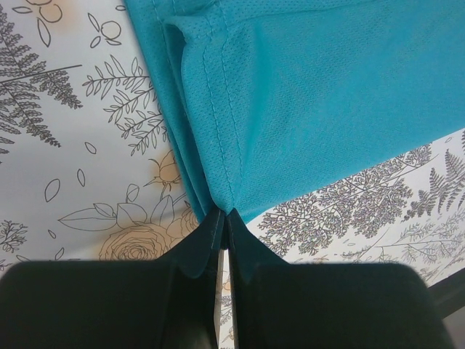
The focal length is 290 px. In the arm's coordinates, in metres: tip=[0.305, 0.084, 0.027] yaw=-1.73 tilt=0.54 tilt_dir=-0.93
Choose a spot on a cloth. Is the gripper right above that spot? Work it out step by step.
Cloth: pixel (305, 94)
Where the gripper would land: (213, 196)
Gap right in the image ~ 0.050 m
Gap up in the image ~ 0.055 m
Image right, in the arm's axes = (cos(yaw), sin(yaw)) = (cos(-1.73), sin(-1.73)) = (-0.159, -0.987)
Image up, in the arm's axes = (-sin(yaw), cos(yaw)) = (0.987, -0.159)
Move = gap right * image right + gap up * image up = 0.050 * (-0.159, -0.987) + 0.055 * (0.987, -0.159) = (0.046, -0.058) m
Target = tip + move = (0.305, 0.084) + (0.046, -0.058) = (0.351, 0.026) m
Length of the move = sqrt(0.046**2 + (-0.058)**2) = 0.074 m
Lined up (within 0.02 m)? 0.074 >= 0.02, so no
